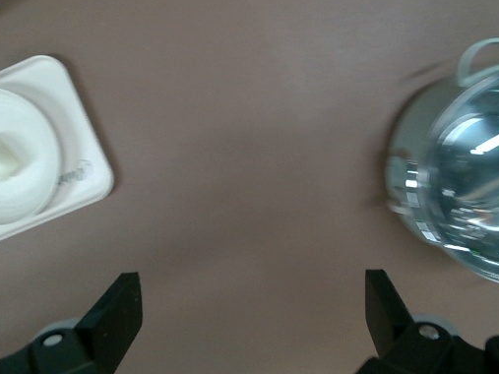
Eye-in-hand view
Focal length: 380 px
Estimate depth: the pot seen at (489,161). (Unit: inches) Answer in JSON. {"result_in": 18.9}
How far left/right must the TCP travel to sit in line with the pot in inches? Answer in JSON. Use signs: + is right. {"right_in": 11.1}
